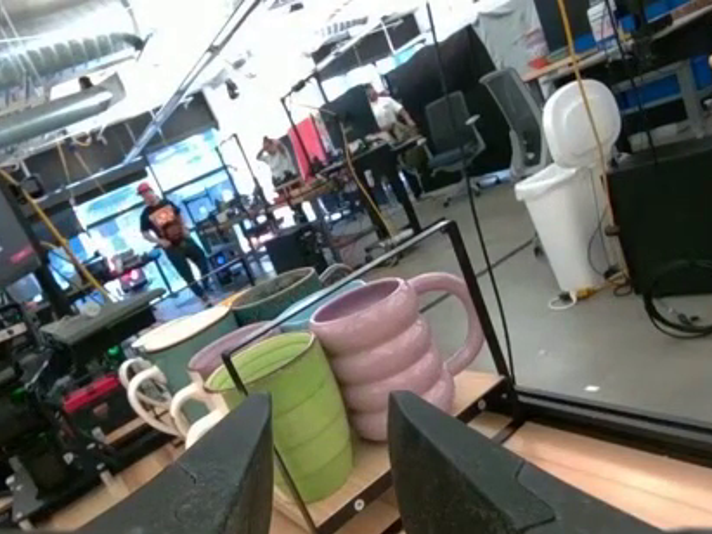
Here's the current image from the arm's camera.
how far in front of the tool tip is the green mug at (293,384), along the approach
0.232 metres from the fingertips.
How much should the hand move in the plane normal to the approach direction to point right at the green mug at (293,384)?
Move the gripper 0.005 metres left and 0.116 metres down.
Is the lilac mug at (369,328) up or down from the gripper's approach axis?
The gripper should go down.
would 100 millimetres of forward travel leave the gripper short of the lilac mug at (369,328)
yes
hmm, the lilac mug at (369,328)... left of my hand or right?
The answer is right.
